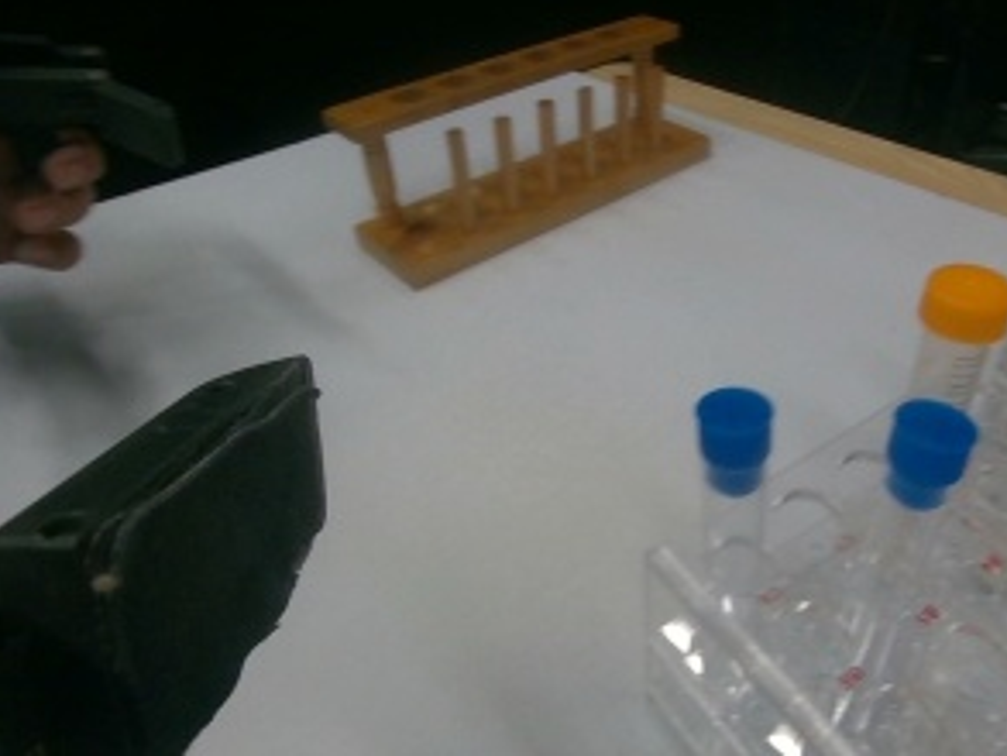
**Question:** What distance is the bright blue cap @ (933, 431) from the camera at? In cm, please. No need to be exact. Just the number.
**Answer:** 15

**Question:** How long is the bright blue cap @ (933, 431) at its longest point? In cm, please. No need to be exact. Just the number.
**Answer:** 2

